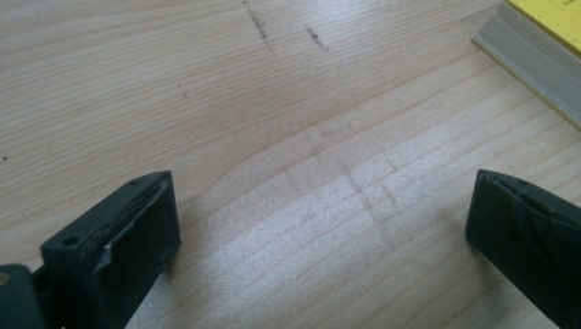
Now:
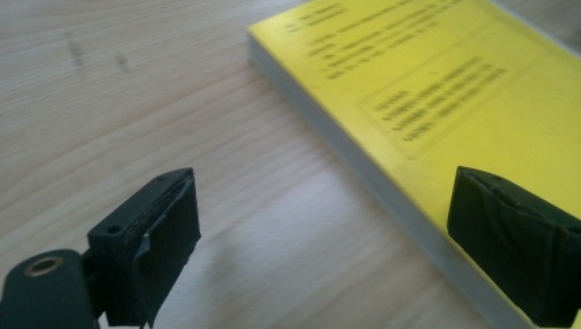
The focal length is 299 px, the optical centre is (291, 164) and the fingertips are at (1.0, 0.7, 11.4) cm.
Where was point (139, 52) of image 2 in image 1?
[333, 26]
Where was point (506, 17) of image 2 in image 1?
out of view
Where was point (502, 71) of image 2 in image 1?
out of view
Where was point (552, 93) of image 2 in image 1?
out of view
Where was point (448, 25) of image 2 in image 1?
out of view
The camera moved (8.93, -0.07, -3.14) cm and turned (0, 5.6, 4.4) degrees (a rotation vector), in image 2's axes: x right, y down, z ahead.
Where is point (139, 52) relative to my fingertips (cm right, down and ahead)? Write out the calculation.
Same point in image 1: (333, 26)
Lens distortion: small
With the camera's turn undone = (333, 26) rotated by (0, -5.6, -4.4) degrees = (293, 25)
Disparity in x = 293 − 139 = 154 px
Pixels from centre = 293 − 291 = 2 px
Depth = (focal length × move right − pixels from centre × move ahead) ÷ disparity = (299 × 8.93 − 2 × (-3.14)) ÷ 154 = (2670.07 − (-6.28)) ÷ 154 = 2676.35 ÷ 154 = 17.4 cm
Right of the camera ≈ -9.0 cm
Down from the camera ≈ -6.6 cm
Offset = (right, down, depth) − fingertips = (-9.0, -6.6, 17.4) − (1.0, 0.7, 11.4) = (-10.0, -7.3, 6.0) cm
Between the fingers? no
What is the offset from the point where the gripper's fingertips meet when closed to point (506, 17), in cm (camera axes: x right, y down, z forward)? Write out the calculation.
Same point in image 1: out of view, so can't triangulate
Estimated depth ≈ 17.2 cm
Right of the camera ≈ 12.6 cm
Down from the camera ≈ -8.6 cm
Offset = (right, down, depth) − fingertips = (12.6, -8.6, 17.2) − (1.0, 0.7, 11.4) = (11.6, -9.3, 5.8) cm
Between the fingers? no
